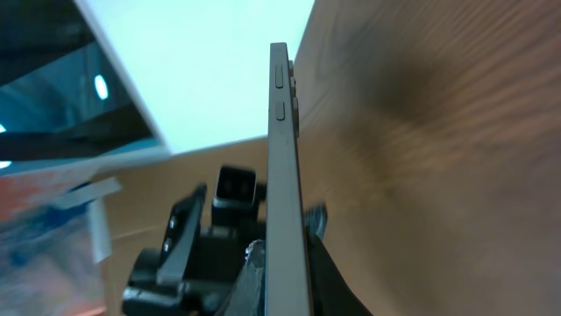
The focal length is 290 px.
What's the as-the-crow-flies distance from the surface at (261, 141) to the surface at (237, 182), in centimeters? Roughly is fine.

73 centimeters

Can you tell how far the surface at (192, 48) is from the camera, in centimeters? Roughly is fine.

53 centimeters

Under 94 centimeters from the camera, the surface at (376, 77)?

yes

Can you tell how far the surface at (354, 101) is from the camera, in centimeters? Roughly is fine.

44 centimeters

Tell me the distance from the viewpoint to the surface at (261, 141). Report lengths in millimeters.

1037 millimeters

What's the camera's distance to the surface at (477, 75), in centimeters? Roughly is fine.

24 centimeters

